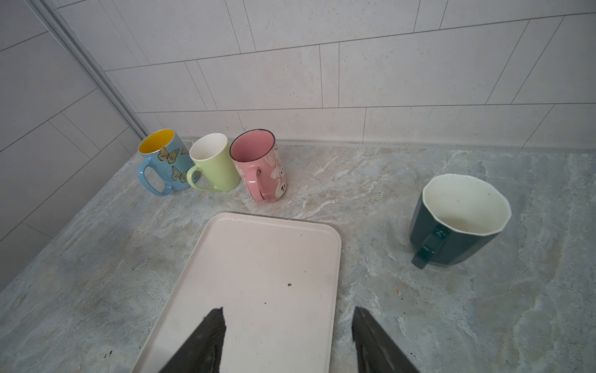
### How wide is the pink ghost mug located at (x=253, y=149) where the fingers would close on it? Reply in plain English.
The pink ghost mug located at (x=253, y=149) measures 78 mm across.

### I need the actual distance from the pale green mug located at (x=224, y=174) to the teal mug located at (x=172, y=161), not the on-screen one. Reply in plain English.
The distance separating the pale green mug located at (x=224, y=174) and the teal mug located at (x=172, y=161) is roughly 126 mm.

### closer one? the pale green mug located at (x=224, y=174) / the black mug located at (x=462, y=213)
Reply in plain English.
From the camera's viewpoint, the closer of the pale green mug located at (x=224, y=174) and the black mug located at (x=462, y=213) is the black mug.

### Which one is closer to the lens, the handle located at (x=435, y=240) or the teal mug located at (x=172, y=161), in this image? Reply in plain English.
Of the handle located at (x=435, y=240) and the teal mug located at (x=172, y=161), the one in front from the camera's view is the handle.

